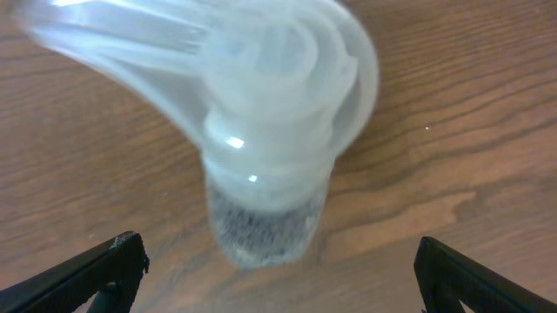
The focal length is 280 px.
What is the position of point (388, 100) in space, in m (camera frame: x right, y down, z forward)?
(0.089, -0.043, 0.222)

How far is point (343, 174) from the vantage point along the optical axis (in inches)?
8.11

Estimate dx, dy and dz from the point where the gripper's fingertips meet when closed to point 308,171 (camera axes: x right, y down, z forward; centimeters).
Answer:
(2.3, -2.3, 10.8)

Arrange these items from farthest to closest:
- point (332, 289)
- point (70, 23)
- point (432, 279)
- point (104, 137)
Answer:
point (70, 23) → point (104, 137) → point (332, 289) → point (432, 279)

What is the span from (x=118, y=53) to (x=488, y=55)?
30.5 cm

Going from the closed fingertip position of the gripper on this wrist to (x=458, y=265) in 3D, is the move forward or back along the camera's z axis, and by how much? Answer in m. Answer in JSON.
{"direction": "back", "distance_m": 0.022}

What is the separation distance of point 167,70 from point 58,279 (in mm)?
187

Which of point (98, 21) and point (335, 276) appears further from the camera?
point (98, 21)

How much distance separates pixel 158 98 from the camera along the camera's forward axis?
217 millimetres

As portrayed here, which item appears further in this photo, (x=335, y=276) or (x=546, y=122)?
(x=546, y=122)

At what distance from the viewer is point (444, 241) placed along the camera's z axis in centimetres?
19.6

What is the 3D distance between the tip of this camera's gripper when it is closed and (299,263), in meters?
0.104

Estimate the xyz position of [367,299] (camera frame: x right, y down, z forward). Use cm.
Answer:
(6.1, 9.6, 18.6)

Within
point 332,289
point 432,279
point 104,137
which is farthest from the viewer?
point 104,137

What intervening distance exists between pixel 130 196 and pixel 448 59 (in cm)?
27.1

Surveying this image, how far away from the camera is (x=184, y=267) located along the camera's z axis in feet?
0.616

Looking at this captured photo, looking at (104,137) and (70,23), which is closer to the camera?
(104,137)

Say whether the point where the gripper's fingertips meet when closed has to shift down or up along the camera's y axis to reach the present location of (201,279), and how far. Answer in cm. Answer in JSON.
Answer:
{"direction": "down", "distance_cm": 4.8}

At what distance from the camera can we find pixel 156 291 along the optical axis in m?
0.184

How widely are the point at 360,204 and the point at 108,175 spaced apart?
182 mm

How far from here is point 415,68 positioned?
22.9 cm

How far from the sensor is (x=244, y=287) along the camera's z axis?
186 mm

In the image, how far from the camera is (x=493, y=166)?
0.211m

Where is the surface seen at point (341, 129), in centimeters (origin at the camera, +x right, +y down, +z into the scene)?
(5.0, -1.9, 21.5)

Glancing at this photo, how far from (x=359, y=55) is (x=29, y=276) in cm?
28.6

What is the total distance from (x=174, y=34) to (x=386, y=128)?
7.15 inches

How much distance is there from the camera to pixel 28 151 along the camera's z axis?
0.205m
